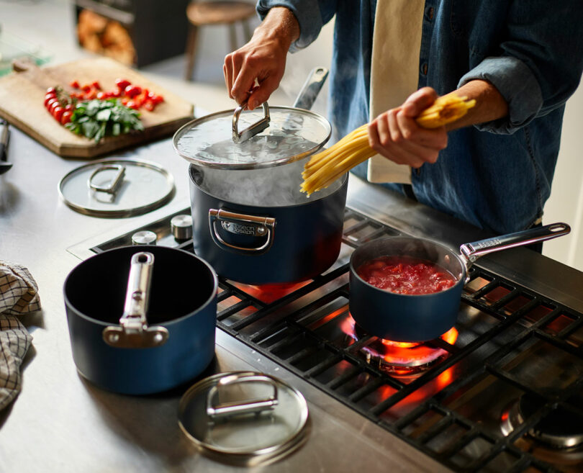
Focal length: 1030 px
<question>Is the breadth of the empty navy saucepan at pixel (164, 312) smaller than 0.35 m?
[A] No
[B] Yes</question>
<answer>[B] Yes</answer>
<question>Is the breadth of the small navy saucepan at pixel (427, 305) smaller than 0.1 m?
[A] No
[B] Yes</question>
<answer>[A] No</answer>
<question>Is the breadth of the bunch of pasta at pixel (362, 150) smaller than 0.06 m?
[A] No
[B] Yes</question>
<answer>[B] Yes</answer>
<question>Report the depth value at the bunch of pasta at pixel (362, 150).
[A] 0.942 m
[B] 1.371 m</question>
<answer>[B] 1.371 m</answer>
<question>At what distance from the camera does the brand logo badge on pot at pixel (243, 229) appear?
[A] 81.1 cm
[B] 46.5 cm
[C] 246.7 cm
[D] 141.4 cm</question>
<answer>[D] 141.4 cm</answer>
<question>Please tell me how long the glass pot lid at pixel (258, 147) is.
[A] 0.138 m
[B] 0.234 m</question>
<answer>[B] 0.234 m</answer>
